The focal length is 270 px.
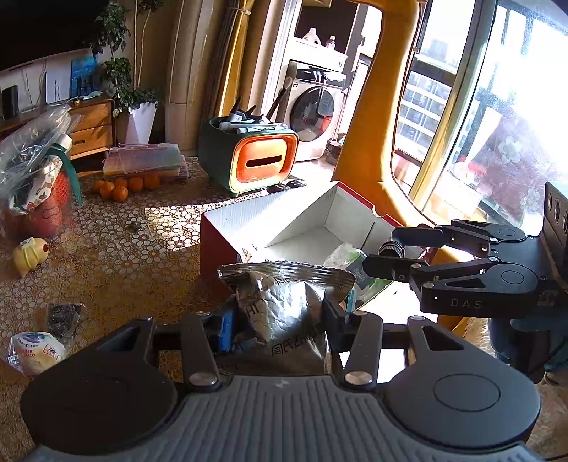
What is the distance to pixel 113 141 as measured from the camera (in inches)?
53.58

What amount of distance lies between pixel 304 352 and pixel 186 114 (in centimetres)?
177.0

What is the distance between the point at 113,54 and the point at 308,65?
1.34 metres

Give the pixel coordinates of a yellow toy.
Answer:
(30, 254)

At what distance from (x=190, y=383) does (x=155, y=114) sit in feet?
6.33

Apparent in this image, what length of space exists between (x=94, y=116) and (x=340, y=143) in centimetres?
204.4

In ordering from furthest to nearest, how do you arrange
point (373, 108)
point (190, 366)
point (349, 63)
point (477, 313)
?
point (349, 63)
point (373, 108)
point (477, 313)
point (190, 366)

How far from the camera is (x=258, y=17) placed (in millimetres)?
1197

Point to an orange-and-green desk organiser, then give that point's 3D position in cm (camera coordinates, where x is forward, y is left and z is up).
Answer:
(256, 156), at (52.8, 5.0, 16.4)

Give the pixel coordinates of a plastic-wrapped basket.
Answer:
(36, 167)

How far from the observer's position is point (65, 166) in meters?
0.31

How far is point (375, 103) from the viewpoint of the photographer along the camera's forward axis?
0.67 meters

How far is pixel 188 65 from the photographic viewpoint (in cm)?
133.1

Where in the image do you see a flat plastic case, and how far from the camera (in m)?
(146,160), 0.533 m

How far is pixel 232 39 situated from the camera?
48.71 inches

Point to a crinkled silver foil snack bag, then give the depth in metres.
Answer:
[284, 302], 0.126 metres

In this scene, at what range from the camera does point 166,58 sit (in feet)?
4.51

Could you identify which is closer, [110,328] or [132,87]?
[110,328]

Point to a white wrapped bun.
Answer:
(37,352)

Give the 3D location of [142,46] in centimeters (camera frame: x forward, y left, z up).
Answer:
(120.0, 88.0, 121.5)

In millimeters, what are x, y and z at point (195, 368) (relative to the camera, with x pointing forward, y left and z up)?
(63, 23, -36)

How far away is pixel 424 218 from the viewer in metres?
0.77

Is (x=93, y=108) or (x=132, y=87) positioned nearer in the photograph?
(x=93, y=108)
